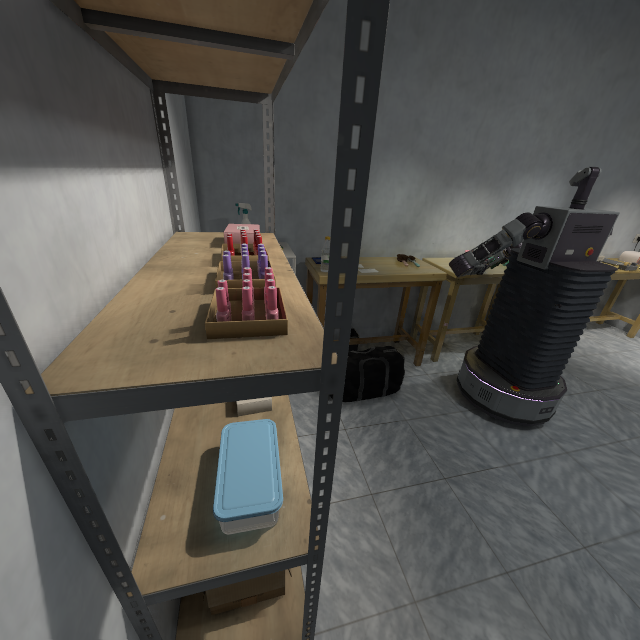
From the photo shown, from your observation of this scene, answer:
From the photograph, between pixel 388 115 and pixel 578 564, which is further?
pixel 388 115

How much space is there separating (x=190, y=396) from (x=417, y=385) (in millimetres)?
1996

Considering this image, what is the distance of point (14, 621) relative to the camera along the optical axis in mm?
323

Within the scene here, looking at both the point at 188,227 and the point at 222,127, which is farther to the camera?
the point at 222,127

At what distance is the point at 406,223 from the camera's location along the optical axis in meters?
2.276

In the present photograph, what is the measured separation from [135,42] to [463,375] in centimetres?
218.7

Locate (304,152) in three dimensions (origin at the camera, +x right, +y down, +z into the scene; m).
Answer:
(-0.100, -1.077, 1.890)

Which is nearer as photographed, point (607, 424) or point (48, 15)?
point (48, 15)

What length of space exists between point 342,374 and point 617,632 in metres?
1.510

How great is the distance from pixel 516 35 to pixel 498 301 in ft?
5.603

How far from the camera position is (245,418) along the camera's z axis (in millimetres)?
981

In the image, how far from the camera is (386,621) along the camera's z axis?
3.272 ft

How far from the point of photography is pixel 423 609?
3.381 feet

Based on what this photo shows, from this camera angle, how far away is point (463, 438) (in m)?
1.724

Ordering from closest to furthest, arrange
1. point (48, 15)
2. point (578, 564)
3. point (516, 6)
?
point (48, 15) → point (578, 564) → point (516, 6)

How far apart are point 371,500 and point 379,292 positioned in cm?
158.3

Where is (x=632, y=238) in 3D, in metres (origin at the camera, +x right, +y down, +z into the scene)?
(3.102, -0.809, 2.918)

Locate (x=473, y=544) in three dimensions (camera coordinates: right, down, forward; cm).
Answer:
(63.9, 93.5, 122.4)

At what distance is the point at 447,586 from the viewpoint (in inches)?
43.01

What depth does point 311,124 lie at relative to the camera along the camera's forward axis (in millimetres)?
1830

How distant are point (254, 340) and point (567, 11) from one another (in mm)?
2985

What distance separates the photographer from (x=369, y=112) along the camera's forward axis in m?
0.287

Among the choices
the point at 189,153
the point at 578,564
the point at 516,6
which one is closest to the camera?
the point at 578,564
